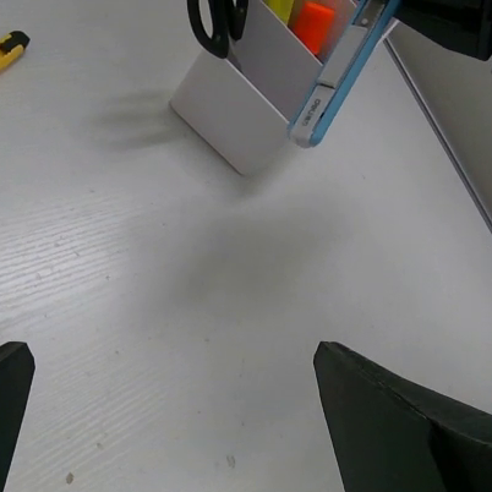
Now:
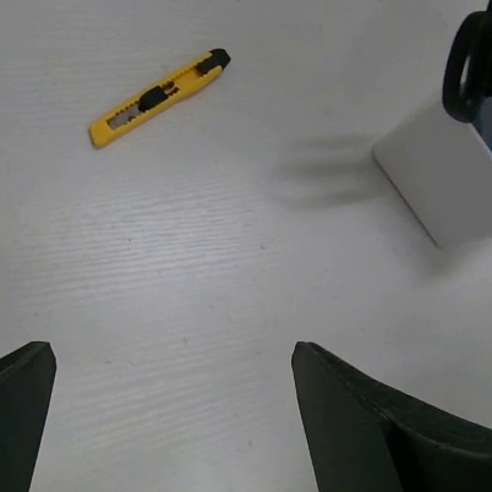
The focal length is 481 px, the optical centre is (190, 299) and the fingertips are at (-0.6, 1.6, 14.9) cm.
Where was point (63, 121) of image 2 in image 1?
out of view
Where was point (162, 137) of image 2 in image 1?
out of view
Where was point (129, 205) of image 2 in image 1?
out of view
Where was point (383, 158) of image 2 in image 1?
[178, 106]
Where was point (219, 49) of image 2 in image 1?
[18, 31]
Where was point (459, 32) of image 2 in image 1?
out of view
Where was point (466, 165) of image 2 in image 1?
[234, 94]
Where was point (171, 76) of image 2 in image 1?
out of view
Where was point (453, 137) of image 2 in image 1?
[219, 73]
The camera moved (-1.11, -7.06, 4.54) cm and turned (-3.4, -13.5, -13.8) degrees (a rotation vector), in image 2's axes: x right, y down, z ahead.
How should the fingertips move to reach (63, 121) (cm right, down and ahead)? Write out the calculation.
Match in image 1: out of view, so can't triangulate
Estimated depth ~ 26.2 cm
Right of the camera = (x - centre x) * depth / focal length = (63 - 190) * 26.2 / 481 = -6.9 cm
Down from the camera = (y - centre y) * depth / focal length = (121 - 299) * 26.2 / 481 = -9.7 cm
Offset = (right, down, depth) - fingertips = (-6.9, -9.7, 26.2) - (-0.6, 1.6, 14.9) = (-6.3, -11.3, 11.3) cm
Between the fingers? no
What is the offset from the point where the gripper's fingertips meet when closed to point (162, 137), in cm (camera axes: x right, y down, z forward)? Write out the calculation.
Match in image 1: out of view, so can't triangulate
Estimated depth ~ 27.9 cm
Right of the camera = (x - centre x) * depth / focal length = (162 - 190) * 27.9 / 481 = -1.6 cm
Down from the camera = (y - centre y) * depth / focal length = (137 - 299) * 27.9 / 481 = -9.4 cm
Offset = (right, down, depth) - fingertips = (-1.6, -9.4, 27.9) - (-0.6, 1.6, 14.9) = (-1.0, -11.0, 13.0) cm
Between the fingers? no
